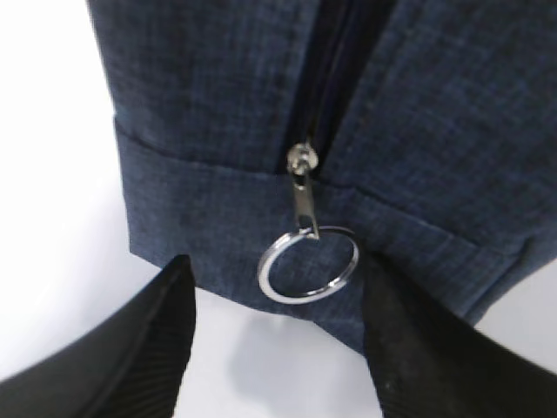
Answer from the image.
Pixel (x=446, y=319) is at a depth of 84mm.
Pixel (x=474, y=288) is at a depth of 109mm.
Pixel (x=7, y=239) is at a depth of 241mm.
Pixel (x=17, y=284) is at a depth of 221mm.
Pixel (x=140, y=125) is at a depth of 95mm.
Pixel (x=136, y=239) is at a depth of 143mm.
